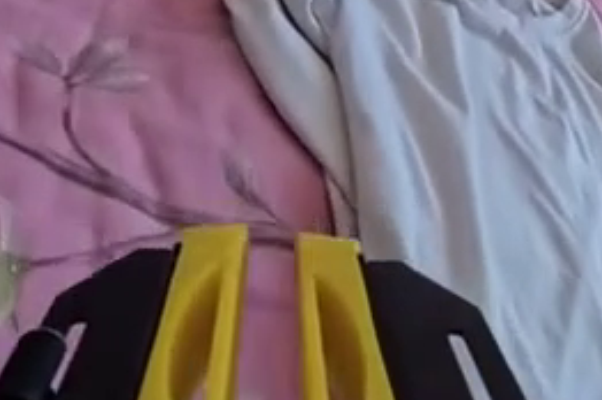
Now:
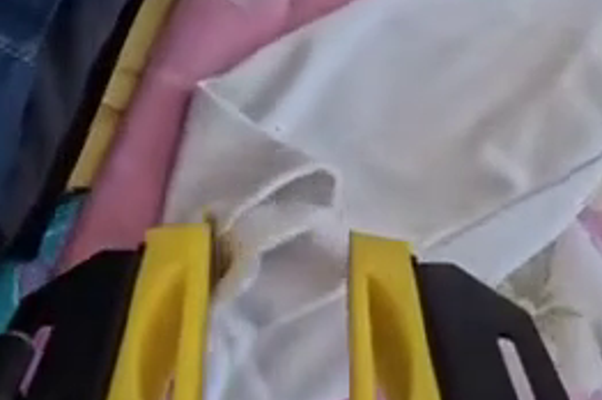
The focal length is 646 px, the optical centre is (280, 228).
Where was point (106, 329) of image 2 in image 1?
on the gripper
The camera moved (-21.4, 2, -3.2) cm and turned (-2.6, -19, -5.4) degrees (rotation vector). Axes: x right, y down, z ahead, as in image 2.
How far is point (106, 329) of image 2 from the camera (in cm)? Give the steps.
Same point in image 1: it moves with the camera, so can't triangulate
Estimated depth ≈ 9.3 cm
